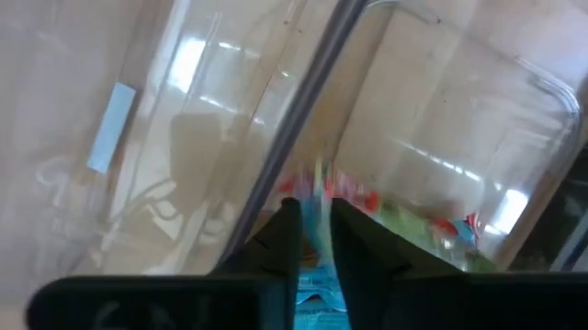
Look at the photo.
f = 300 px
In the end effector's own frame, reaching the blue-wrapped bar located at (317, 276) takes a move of 0.00 meters left, 0.03 meters down and 0.01 meters forward.
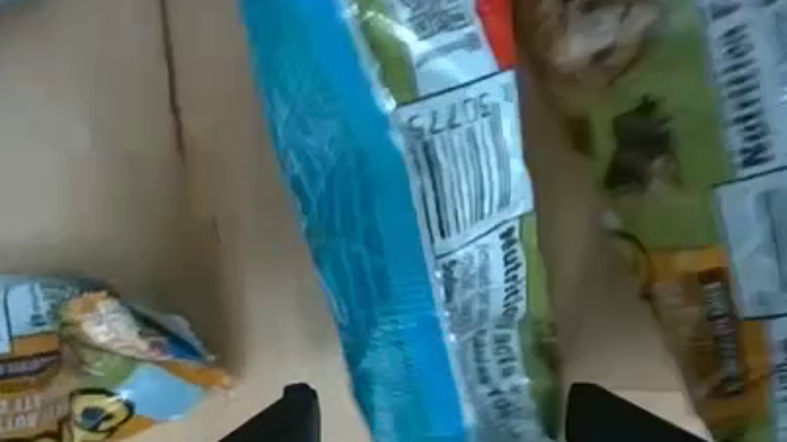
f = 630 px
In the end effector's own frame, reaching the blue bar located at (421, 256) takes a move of 0.01 meters left, 0.03 meters up and 0.02 meters back.
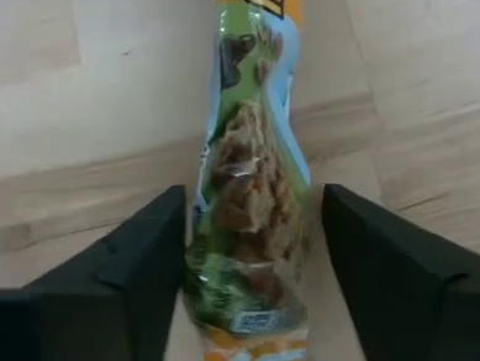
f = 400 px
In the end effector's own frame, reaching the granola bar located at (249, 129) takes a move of 0.01 meters left, 0.03 meters up and 0.01 meters back.
